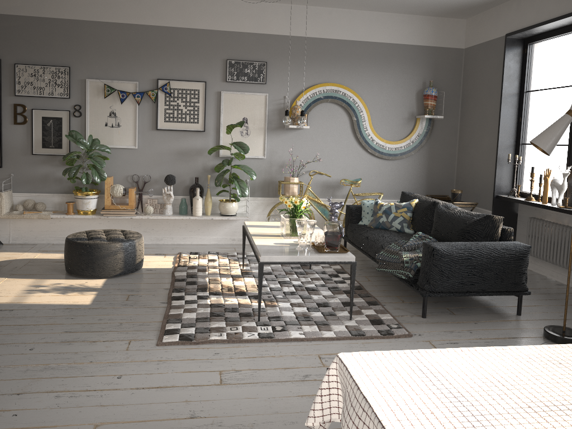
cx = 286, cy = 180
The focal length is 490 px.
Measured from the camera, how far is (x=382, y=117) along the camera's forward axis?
642cm

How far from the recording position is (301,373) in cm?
287

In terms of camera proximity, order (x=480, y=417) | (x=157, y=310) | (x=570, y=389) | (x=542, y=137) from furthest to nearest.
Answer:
1. (x=157, y=310)
2. (x=542, y=137)
3. (x=570, y=389)
4. (x=480, y=417)

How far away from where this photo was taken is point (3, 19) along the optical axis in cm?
558

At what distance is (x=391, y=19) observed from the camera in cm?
632

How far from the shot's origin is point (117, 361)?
293 cm

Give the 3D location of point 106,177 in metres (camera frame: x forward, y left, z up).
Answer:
(5.64, 2.05, 0.03)

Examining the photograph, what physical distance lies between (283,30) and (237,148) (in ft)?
5.31

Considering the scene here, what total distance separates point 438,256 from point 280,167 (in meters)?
2.89

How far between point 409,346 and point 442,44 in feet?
14.6

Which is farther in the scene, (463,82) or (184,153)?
(463,82)

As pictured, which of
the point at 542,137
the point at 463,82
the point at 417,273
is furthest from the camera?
the point at 463,82

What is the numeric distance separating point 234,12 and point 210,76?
0.83m

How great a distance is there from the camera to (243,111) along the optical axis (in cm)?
610

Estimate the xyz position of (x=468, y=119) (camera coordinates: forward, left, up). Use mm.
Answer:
(6371, -2358, 792)

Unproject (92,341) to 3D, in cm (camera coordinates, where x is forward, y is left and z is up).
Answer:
(320, 125, -104)

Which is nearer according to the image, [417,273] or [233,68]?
[417,273]

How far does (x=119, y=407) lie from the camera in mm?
2448

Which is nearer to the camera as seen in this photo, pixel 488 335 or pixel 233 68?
pixel 488 335

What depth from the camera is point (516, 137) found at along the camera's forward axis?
569cm

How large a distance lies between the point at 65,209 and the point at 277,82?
117 inches

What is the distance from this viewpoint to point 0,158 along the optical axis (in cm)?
567

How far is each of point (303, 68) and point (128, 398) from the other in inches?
180
